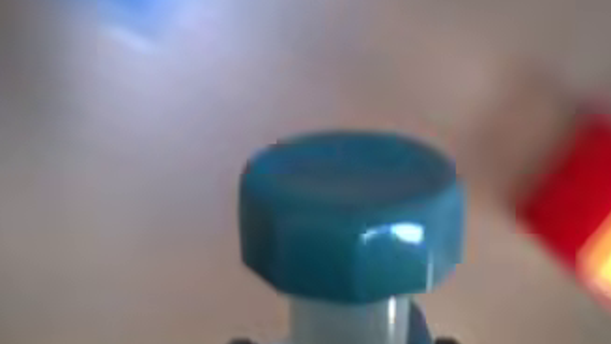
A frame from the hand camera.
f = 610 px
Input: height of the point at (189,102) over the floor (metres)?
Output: 0.000m
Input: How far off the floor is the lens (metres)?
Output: 0.195m
